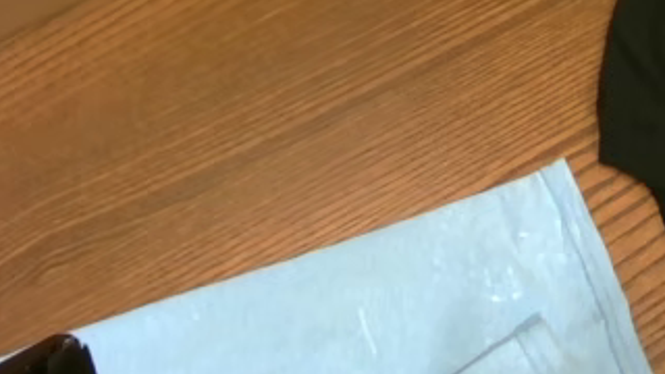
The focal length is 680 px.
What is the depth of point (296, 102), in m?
0.408
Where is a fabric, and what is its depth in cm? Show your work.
Position in the image: (410, 366)
Edges: (75, 332), (634, 332)
Apparent span = 634 - 75 = 559 px
Physical span ~ 29.2 cm
Depth = focal length * physical span / apparent span = 680 * 29.2 / 559 = 35.5 cm
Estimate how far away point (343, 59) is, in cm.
41.8
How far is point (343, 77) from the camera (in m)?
0.413
